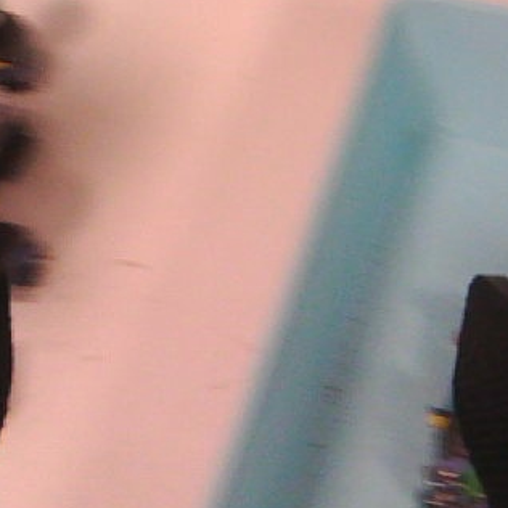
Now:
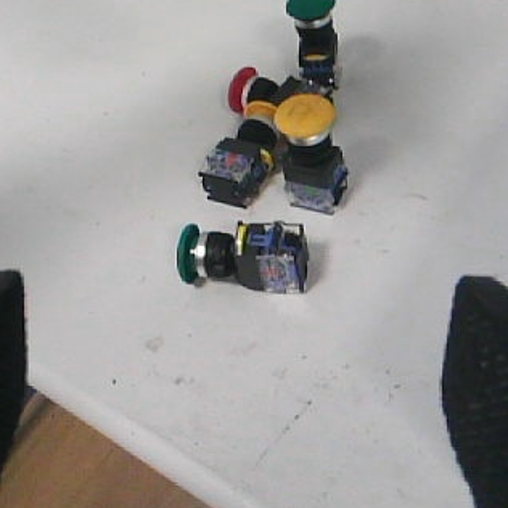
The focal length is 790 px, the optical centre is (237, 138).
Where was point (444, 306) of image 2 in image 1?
[157, 439]
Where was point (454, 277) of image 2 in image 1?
[169, 392]
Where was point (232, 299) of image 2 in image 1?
out of view
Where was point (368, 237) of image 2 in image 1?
[70, 337]
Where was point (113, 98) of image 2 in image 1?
out of view
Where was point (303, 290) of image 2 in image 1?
out of view
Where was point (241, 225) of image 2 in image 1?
out of view
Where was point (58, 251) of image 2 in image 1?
out of view
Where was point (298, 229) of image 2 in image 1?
out of view
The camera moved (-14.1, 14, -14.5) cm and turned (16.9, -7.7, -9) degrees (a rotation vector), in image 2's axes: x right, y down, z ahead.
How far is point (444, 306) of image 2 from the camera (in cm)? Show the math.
In image 1: (157, 439)
Lens distortion: small
Without the rotation = (157, 439) rotated by (-16.9, 7.7, 9) degrees = (185, 733)
Shift in y = 733 - 306 = 427 px
Pixels from centre = 733 - 138 = 595 px
Depth = (focal length * move down - pixels from centre * move ahead) / shift = (790 * 14 - 595 * (-14.5)) / 427 = (11060 - (-8627.5)) / 427 = 19687.5 / 427 = 46.1 cm
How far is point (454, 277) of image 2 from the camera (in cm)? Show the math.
In image 1: (169, 392)
Lens distortion: small
Without the rotation = (169, 392) rotated by (-16.9, 7.7, 9) degrees = (209, 674)
Shift in y = 674 - 277 = 397 px
Pixels from centre = 674 - 138 = 536 px
Depth = (focal length * move down - pixels from centre * move ahead) / shift = (790 * 14 - 536 * (-14.5)) / 397 = (11060 - (-7772)) / 397 = 18832 / 397 = 47.4 cm
